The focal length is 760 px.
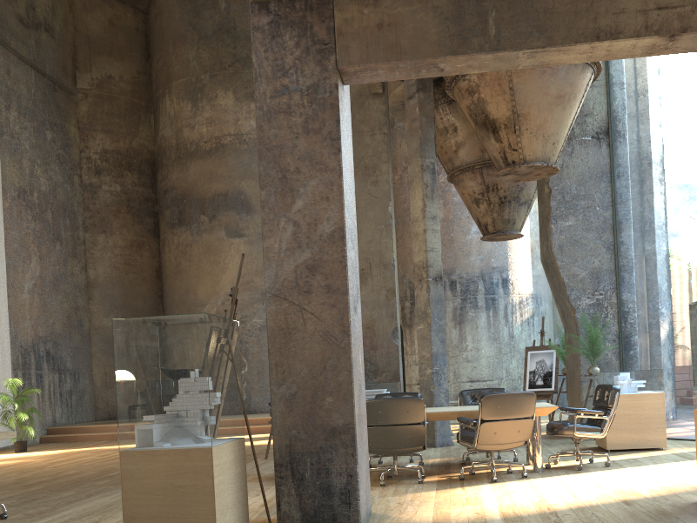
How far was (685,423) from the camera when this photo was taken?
2561 centimetres

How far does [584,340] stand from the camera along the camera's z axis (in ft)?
36.0

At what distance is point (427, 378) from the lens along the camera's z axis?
11.4 meters

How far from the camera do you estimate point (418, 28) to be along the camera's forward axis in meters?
5.72

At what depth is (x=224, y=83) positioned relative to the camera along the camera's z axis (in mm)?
20298

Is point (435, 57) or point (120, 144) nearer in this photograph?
point (435, 57)

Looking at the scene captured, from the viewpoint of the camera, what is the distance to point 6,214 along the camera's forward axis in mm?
16959

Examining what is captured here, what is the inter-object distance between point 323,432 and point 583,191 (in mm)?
7759

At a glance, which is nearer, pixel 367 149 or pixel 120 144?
pixel 367 149

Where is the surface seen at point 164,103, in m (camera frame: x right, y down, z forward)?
(-4.82, -4.08, 21.16)

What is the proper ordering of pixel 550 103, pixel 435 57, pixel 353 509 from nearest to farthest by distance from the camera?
pixel 353 509
pixel 435 57
pixel 550 103

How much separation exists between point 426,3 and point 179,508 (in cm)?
385

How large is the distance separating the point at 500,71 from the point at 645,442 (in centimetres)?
490

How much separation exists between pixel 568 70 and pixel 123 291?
1434 cm

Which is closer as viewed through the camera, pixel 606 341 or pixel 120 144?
pixel 606 341

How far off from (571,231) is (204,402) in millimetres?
20204

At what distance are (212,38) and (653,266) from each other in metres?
16.0

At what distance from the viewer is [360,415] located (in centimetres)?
569

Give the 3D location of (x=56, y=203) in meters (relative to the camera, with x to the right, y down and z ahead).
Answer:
(-7.08, -1.37, 19.22)

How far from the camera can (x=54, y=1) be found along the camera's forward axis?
2043 centimetres

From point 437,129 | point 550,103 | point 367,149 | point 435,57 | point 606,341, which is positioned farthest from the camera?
point 437,129

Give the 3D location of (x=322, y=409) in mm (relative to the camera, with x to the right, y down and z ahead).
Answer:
(-189, 1059, 5421)

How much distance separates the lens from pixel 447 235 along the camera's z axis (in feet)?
62.4
